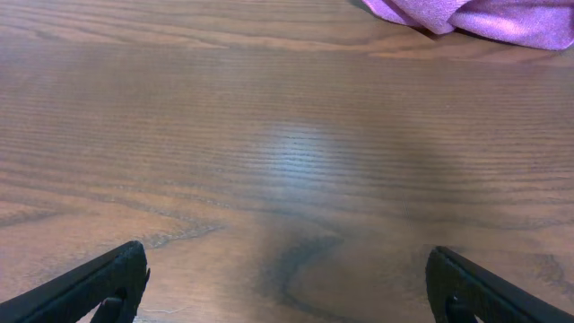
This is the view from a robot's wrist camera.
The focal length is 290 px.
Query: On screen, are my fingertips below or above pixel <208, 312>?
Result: Above
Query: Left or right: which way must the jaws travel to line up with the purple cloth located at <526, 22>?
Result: Right!
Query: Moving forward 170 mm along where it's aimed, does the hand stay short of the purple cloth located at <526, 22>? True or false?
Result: true
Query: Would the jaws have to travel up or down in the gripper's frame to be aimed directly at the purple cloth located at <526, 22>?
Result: Up
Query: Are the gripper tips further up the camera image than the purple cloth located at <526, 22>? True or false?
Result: False
